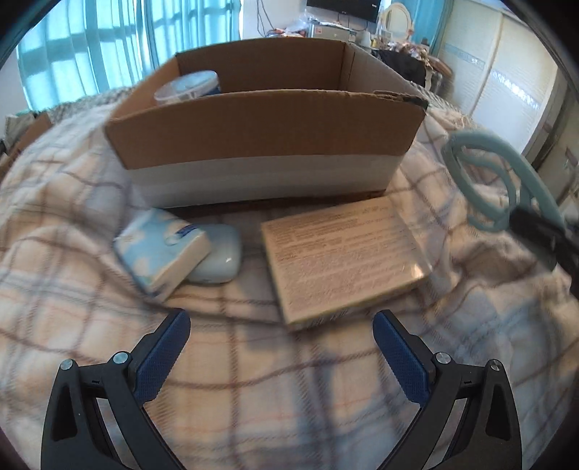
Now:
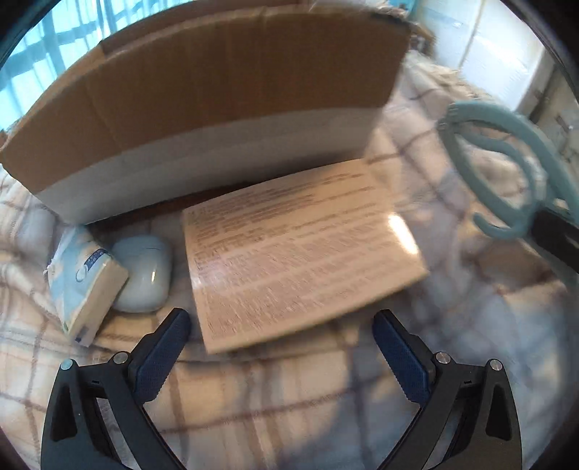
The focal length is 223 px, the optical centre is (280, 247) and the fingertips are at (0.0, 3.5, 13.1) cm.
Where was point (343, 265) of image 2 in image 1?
[379, 265]
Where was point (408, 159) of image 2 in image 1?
[417, 192]
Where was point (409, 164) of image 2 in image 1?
[418, 195]
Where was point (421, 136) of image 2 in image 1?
[429, 174]
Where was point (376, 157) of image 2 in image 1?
[395, 189]
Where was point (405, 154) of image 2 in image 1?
[416, 188]
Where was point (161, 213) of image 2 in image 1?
[232, 211]
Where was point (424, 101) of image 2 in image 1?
[435, 145]
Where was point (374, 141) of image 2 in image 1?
[394, 177]
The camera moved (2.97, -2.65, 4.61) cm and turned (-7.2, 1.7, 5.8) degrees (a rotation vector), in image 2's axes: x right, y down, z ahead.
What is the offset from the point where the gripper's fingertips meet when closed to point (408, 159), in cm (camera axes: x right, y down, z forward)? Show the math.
Same point in image 1: (417, 192)
Lens distortion: large, but it has little effect on this depth
With the camera's turn undone = (417, 192) rotated by (7.2, -1.7, -5.8) degrees = (406, 149)
Shift in y = 149 − 159 = -10 px
Pixels from centre = 149 − 247 = -98 px
Depth = (focal length × move down − pixels from centre × move ahead) ÷ shift = (223 × (-2.65) − (-98) × 4.61) ÷ (-10) = (-590.95 − (-451.78)) ÷ (-10) = -139.17 ÷ (-10) = 13.9 cm
Right of the camera ≈ 9.6 cm
Down from the camera ≈ -6.6 cm
From the fingertips = (right, down, depth) − fingertips = (9.6, -6.6, 13.9) − (0.0, 3.5, 13.1) = (9.6, -10.1, 0.8) cm
Between the fingers? no
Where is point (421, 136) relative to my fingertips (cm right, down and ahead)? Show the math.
Same point in image 1: (429, 174)
Lens distortion: too large to triangulate
Estimated depth ≈ 13.8 cm
Right of the camera ≈ 11.4 cm
Down from the camera ≈ -9.0 cm
From the fingertips = (right, down, depth) − fingertips = (11.4, -9.0, 13.8) − (0.0, 3.5, 13.1) = (11.4, -12.5, 0.7) cm
Between the fingers? no
